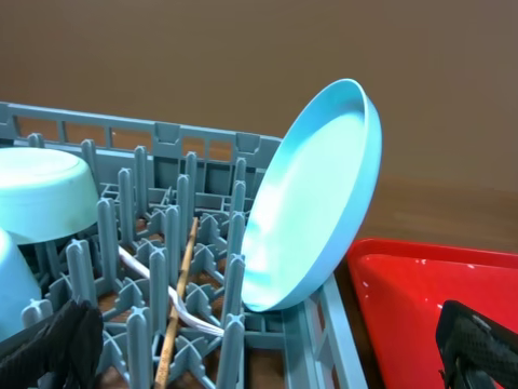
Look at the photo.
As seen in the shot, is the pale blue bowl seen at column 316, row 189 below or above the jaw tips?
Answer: Above
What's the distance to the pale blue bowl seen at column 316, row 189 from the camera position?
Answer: 11.5 in
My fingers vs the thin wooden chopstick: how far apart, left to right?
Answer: 2.8 in to the left
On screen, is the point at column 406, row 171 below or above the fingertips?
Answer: Above
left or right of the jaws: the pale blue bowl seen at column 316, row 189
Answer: Right
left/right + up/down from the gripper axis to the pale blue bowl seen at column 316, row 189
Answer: 1.5 in to the right and 2.1 in down
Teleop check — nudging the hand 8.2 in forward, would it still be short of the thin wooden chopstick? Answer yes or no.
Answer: No
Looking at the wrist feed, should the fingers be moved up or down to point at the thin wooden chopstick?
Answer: Down
